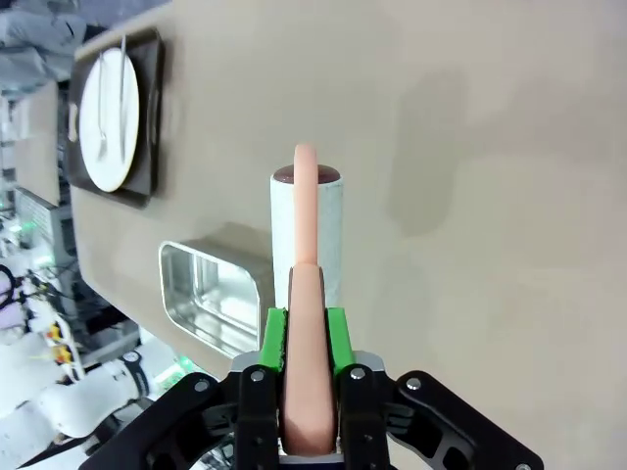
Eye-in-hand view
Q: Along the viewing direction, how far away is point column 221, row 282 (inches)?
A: It's 19.0 inches away.
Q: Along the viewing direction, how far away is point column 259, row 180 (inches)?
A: It's 16.0 inches away.
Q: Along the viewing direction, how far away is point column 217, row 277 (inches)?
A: It's 19.1 inches away.
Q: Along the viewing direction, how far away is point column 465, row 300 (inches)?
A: It's 12.2 inches away.
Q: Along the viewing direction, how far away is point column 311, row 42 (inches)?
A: It's 13.1 inches away.
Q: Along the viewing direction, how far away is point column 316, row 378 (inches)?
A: It's 4.4 inches away.
